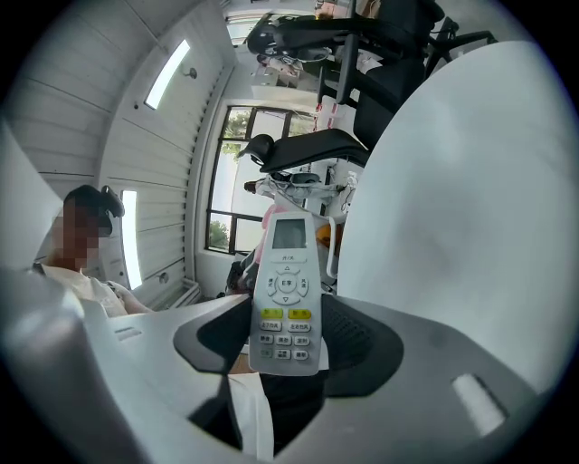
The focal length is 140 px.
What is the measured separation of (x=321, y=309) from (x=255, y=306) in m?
0.049

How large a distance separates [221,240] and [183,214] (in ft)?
3.403

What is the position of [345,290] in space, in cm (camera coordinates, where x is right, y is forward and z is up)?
(12.5, 27.5, -13.5)

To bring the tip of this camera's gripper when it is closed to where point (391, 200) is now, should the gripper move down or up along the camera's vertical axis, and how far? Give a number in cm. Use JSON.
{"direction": "up", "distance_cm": 9.7}

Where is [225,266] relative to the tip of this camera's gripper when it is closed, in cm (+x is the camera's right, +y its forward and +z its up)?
(-135.7, 264.1, -75.8)

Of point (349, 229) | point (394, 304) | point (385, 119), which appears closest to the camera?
point (394, 304)

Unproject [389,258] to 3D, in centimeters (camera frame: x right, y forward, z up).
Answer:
(14.7, 17.1, -4.3)

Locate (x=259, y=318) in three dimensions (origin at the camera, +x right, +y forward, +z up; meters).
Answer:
(-0.022, 0.089, -0.065)

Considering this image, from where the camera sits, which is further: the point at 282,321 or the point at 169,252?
the point at 169,252

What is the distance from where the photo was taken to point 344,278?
288 mm

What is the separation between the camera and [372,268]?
206 mm

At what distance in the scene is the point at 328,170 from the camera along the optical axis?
2474 millimetres

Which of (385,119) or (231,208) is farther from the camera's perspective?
(231,208)

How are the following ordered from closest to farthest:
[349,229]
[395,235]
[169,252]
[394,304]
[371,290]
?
[394,304]
[395,235]
[371,290]
[349,229]
[169,252]

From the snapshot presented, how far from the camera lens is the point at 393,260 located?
0.163 m

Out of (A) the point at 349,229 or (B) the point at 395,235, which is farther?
(A) the point at 349,229

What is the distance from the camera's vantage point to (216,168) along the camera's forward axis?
9.108ft

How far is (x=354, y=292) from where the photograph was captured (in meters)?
0.240

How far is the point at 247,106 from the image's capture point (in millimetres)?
2505

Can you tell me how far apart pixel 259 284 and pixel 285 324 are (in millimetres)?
36

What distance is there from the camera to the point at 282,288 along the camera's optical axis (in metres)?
0.099

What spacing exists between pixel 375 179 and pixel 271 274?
243 mm

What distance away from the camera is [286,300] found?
94mm

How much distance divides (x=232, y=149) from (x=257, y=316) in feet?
11.471

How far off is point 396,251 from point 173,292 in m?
3.478

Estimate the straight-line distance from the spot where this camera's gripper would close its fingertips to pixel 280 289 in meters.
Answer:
0.011

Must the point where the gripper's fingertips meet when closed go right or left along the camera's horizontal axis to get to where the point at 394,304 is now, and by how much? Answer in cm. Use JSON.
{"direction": "right", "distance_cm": 14.7}
